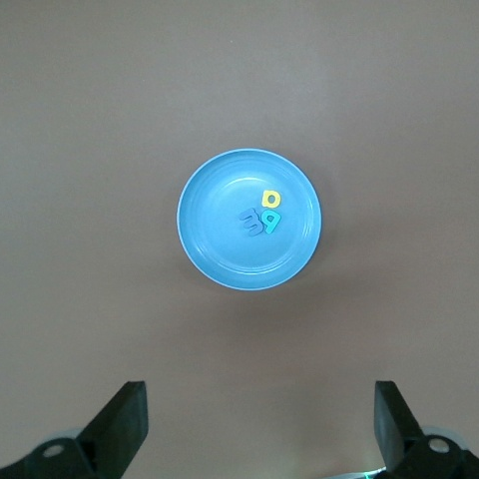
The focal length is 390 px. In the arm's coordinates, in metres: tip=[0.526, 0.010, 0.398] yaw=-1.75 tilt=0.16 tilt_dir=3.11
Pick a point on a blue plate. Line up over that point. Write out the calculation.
Blue plate: at (248, 210)
Going straight down, the gripper lands at: (272, 221)
Error right in the image ≈ -0.033 m
Error up in the image ≈ 0.016 m
Image right, in the arm's axes = (cos(yaw), sin(yaw)) = (cos(-1.75), sin(-1.75)) = (-0.178, -0.984)
Image up, in the arm's axes = (-sin(yaw), cos(yaw)) = (0.984, -0.178)
Move = error right * image right + error up * image up = -0.033 * (-0.178, -0.984) + 0.016 * (0.984, -0.178) = (0.022, 0.030) m
Goal = tip + move = (0.526, 0.010) + (0.022, 0.030) = (0.548, 0.040) m
Distance to move = sqrt(0.022^2 + 0.030^2) = 0.037 m
Already lined up (within 0.02 m)? 0.037 >= 0.02, so no
